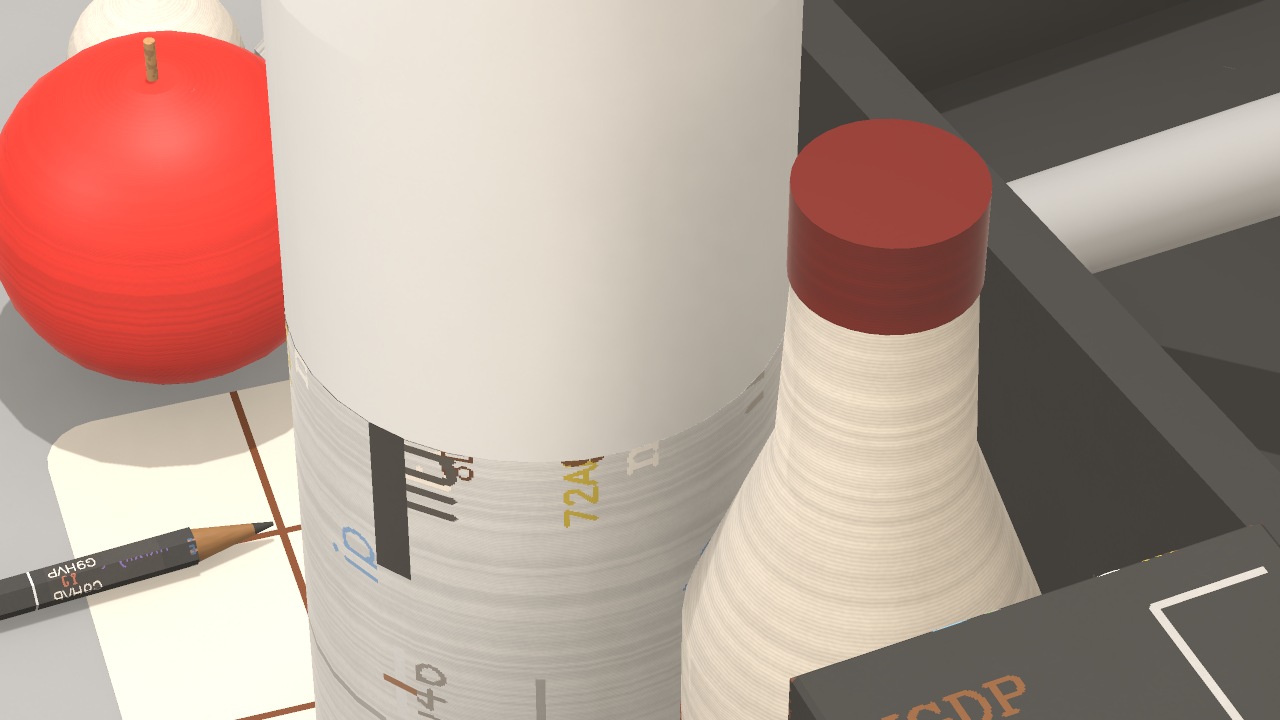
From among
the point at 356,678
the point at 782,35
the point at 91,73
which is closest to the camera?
the point at 782,35

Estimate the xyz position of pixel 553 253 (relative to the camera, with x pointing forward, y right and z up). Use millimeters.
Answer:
(617, -14, 17)

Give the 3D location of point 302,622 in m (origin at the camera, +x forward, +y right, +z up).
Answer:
(0.834, -0.072, -0.056)

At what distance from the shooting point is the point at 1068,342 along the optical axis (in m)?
0.725

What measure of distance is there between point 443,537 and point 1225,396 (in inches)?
10.84

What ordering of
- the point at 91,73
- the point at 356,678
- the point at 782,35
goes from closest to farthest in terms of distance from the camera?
1. the point at 782,35
2. the point at 356,678
3. the point at 91,73

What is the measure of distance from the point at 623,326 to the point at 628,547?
5.1 centimetres

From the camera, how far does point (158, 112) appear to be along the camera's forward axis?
845 millimetres

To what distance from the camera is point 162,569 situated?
0.839m

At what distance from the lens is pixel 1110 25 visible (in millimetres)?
981

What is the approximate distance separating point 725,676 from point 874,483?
0.157ft

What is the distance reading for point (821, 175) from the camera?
1.915 ft

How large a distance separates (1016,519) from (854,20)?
20.1 cm

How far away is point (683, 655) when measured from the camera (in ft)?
2.120

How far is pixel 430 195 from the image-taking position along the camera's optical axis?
0.612 m

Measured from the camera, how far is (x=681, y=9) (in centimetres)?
59.9

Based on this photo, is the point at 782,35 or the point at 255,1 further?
the point at 255,1

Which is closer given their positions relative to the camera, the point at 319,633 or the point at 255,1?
the point at 319,633

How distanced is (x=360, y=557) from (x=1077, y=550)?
14.9cm

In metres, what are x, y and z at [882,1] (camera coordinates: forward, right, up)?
(0.935, 0.058, 0.085)

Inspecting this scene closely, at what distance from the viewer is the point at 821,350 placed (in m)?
0.591

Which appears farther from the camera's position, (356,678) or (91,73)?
(91,73)
